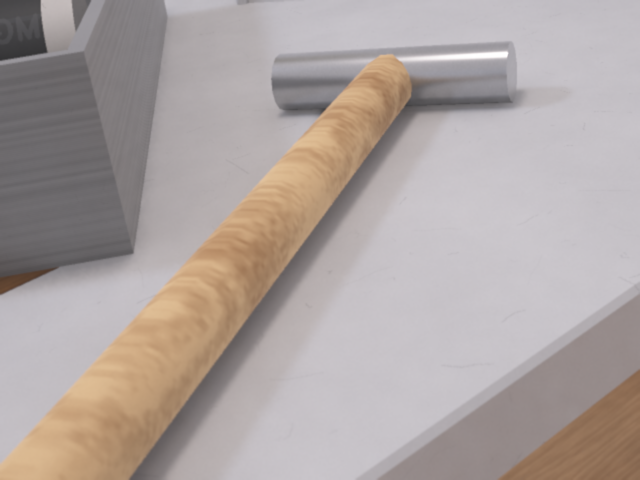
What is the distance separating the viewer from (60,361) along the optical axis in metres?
0.31

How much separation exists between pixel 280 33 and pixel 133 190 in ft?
0.88

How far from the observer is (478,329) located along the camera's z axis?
29.4cm

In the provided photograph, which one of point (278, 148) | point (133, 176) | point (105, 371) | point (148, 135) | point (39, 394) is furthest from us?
point (148, 135)

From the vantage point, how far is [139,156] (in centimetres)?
44.1

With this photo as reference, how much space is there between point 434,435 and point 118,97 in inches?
8.40

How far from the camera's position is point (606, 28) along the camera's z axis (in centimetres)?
55.0

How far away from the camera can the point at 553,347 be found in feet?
0.93

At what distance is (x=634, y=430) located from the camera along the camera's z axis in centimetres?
153.6

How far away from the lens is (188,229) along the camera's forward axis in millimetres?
389

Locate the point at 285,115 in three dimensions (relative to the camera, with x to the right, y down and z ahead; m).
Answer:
(-0.016, -0.059, 0.496)

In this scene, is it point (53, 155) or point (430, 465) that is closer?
point (430, 465)

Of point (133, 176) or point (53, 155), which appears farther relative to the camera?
point (133, 176)

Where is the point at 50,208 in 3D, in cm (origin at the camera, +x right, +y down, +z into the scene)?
(-9.4, -1.1, 36.5)

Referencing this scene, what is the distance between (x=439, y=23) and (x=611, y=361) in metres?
0.35

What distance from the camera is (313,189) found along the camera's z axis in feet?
1.17

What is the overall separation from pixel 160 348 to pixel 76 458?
4.4 centimetres
